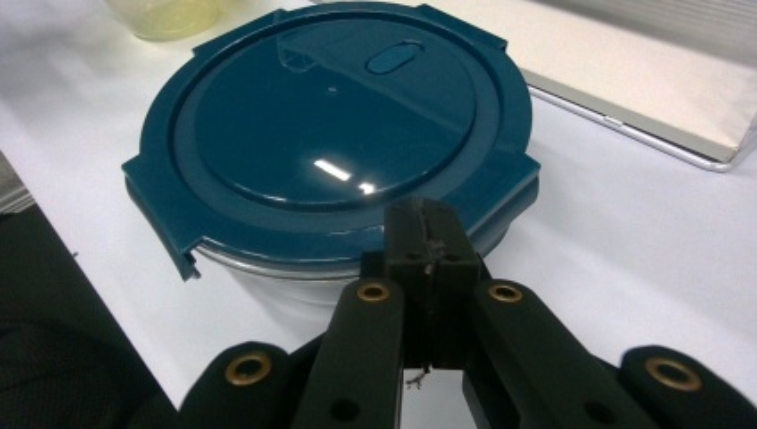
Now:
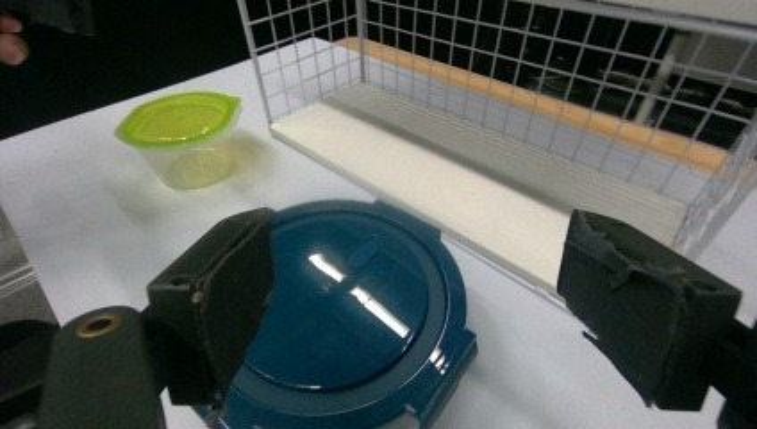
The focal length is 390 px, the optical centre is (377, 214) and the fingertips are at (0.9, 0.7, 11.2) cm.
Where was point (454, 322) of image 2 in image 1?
[510, 144]
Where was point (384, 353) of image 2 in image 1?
[423, 159]
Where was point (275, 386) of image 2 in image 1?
[255, 203]
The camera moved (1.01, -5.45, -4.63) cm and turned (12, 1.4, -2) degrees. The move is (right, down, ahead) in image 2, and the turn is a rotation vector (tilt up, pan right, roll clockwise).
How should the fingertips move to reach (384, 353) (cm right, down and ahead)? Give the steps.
Same point in image 1: (423, 159)
Lens distortion: small
Without the rotation = (423, 159) rotated by (-12, -1.4, 2) degrees = (413, 243)
Disparity in y = 243 − 353 = -110 px
Pixels from centre = 243 − 214 = 29 px
Depth = (focal length × move down − pixels from centre × move ahead) ÷ disparity = (390 × (-5.45) − 29 × (-4.63)) ÷ (-110) = (-2125.5 − (-134.27)) ÷ (-110) = -1991.23 ÷ (-110) = 18.1 cm
Right of the camera = (x − centre x) × depth ÷ focal length = (384 − 377) × 18.1 ÷ 390 = 0.3 cm
Down from the camera = (y − centre y) × depth ÷ focal length = (353 − 214) × 18.1 ÷ 390 = 6.5 cm
From the fingertips = (right, down, depth) − fingertips = (0.3, 6.5, 18.1) − (0.9, 0.7, 11.2) = (-0.6, 5.8, 6.9) cm
Between the fingers? no
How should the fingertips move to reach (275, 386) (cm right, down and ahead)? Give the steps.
Same point in image 1: (255, 203)
Lens distortion: small
Without the rotation = (255, 203) rotated by (-12, -1.4, 2) degrees = (242, 281)
Disparity in y = 281 − 386 = -105 px
Pixels from centre = 281 − 214 = 67 px
Depth = (focal length × move down − pixels from centre × move ahead) ÷ disparity = (390 × (-5.45) − 67 × (-4.63)) ÷ (-105) = (-2125.5 − (-310.21)) ÷ (-105) = -1815.29 ÷ (-105) = 17.3 cm
Right of the camera = (x − centre x) × depth ÷ focal length = (275 − 377) × 17.3 ÷ 390 = -4.5 cm
Down from the camera = (y − centre y) × depth ÷ focal length = (386 − 214) × 17.3 ÷ 390 = 7.6 cm
From the fingertips = (right, down, depth) − fingertips = (-4.5, 7.6, 17.3) − (0.9, 0.7, 11.2) = (-5.4, 6.9, 6.1) cm
Between the fingers? no
